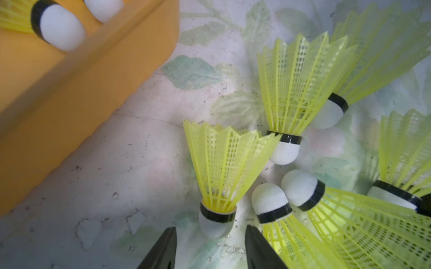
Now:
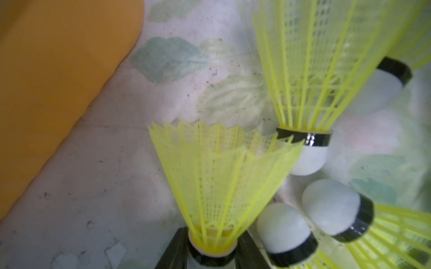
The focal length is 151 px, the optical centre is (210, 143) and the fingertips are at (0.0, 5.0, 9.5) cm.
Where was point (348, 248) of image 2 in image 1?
[308, 214]
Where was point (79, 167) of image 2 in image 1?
[110, 147]
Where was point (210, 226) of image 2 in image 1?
[214, 185]
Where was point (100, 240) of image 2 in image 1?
[123, 209]
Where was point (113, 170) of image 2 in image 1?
[139, 152]
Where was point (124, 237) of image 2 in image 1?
[144, 207]
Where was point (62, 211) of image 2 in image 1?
[91, 183]
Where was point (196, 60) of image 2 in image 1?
[212, 77]
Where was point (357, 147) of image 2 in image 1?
[318, 151]
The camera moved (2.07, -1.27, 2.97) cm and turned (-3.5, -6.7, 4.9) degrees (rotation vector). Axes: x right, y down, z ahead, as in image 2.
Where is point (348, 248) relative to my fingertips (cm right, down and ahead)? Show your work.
Match in image 1: (308, 214)
Lens distortion: small
With the camera's turn undone = (308, 214) rotated by (3.5, 6.7, -4.9) degrees = (338, 199)
Disparity in y = 199 − 248 = -49 px
Pixels from centre = 199 − 143 = 56 px
Depth = (focal length × move down − pixels from centre × move ahead) / disparity = (151 × (-1.27) − 56 × 2.97) / (-49) = (-191.77 − 166.32) / (-49) = -358.09 / (-49) = 7.3 cm
Right of the camera ≈ 6.7 cm
Down from the camera ≈ 4.7 cm
Offset = (right, down, depth) − fingertips = (6.7, 4.7, 7.3) − (0.0, 5.0, 9.5) = (6.7, -0.3, -2.2) cm
Between the fingers? no
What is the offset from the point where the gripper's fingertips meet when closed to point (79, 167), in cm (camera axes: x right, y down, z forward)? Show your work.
Match in image 1: (110, 147)
Lens distortion: small
With the camera's turn undone = (110, 147) rotated by (3.5, 6.7, -4.9) degrees = (134, 145)
Disparity in x = 134 − 79 = 55 px
Pixels from centre = 134 − 210 = -76 px
Depth = (focal length × move right − pixels from centre × move ahead) / disparity = (151 × 2.07 − (-76) × 2.97) / 55 = (312.57 − (-225.72)) / 55 = 538.29 / 55 = 9.8 cm
Right of the camera ≈ -8.5 cm
Down from the camera ≈ 1.4 cm
Offset = (right, down, depth) − fingertips = (-8.5, 1.4, 9.8) − (0.0, 5.0, 9.5) = (-8.5, -3.6, 0.3) cm
Between the fingers? no
